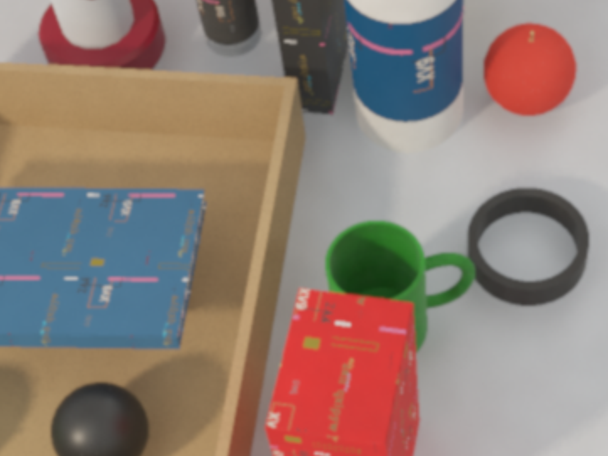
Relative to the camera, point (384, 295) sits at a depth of 100.4 cm.
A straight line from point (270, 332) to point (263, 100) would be 18.6 cm long.
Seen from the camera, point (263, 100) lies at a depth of 105.2 cm.
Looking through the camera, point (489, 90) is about 106.7 cm away.
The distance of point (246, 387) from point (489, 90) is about 32.5 cm.
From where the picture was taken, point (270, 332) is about 99.4 cm away.
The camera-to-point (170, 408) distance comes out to 97.2 cm.
